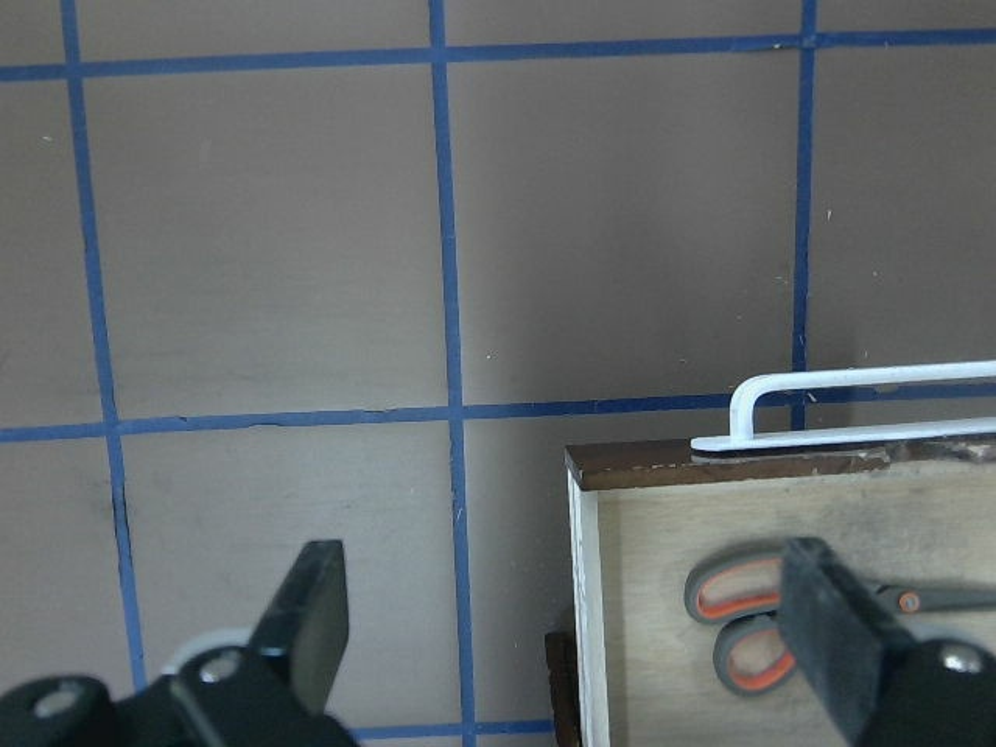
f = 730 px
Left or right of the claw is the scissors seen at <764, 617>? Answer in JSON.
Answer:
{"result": "right"}
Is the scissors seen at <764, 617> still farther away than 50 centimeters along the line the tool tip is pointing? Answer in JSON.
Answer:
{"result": false}
